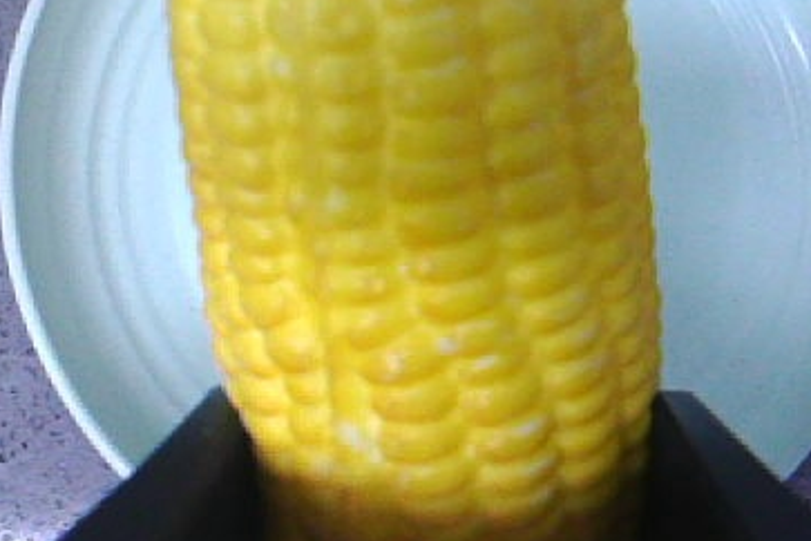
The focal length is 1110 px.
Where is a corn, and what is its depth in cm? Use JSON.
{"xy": [416, 146], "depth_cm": 9.1}
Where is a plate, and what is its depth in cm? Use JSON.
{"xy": [767, 97], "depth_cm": 26.4}
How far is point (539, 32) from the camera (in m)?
0.092
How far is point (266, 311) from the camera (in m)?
0.100
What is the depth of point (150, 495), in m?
0.092
